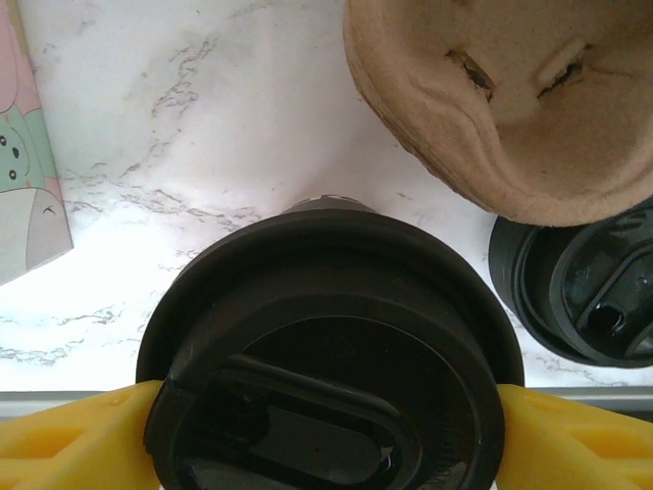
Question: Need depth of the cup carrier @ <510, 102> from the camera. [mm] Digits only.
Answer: 140

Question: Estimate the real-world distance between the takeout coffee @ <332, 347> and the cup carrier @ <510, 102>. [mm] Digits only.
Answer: 115

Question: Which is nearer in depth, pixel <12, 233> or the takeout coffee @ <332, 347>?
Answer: takeout coffee @ <332, 347>

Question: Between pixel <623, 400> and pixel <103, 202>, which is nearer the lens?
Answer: pixel <103, 202>

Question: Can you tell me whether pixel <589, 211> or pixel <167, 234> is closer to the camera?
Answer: pixel <589, 211>

